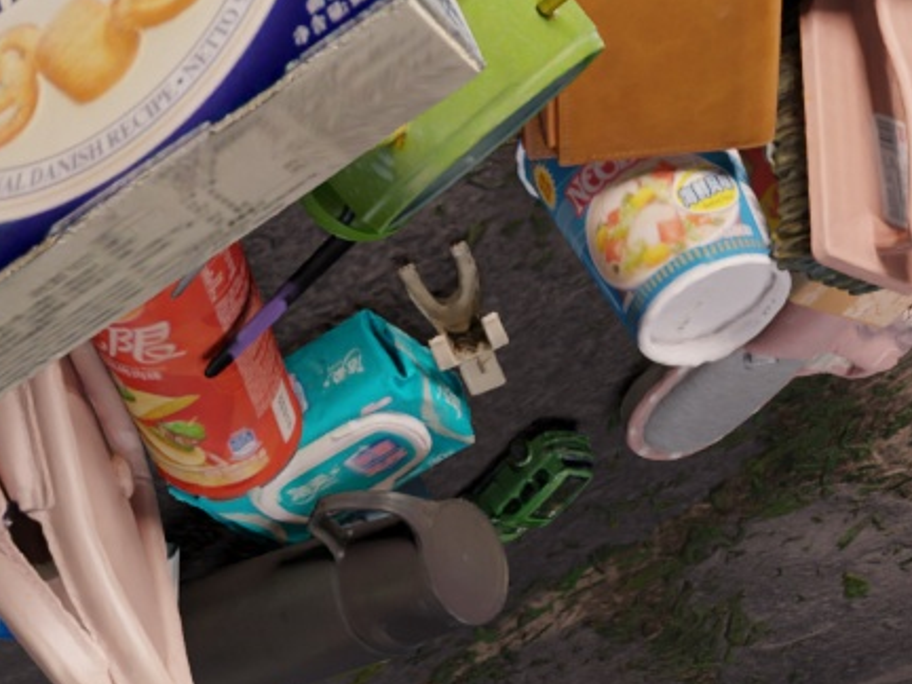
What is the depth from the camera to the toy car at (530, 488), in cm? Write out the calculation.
Opposite edges: (491, 526), (584, 433)
Actual size parallel to the image plane ~ 7.1 cm
Size in the image = sqrt((584 - 491)**2 + (526 - 433)**2) = 132 px
Focal length ~ 1940 px
Depth = focal length * actual size / size in the image = 1940 * 7.1 / 132 = 104.3 cm
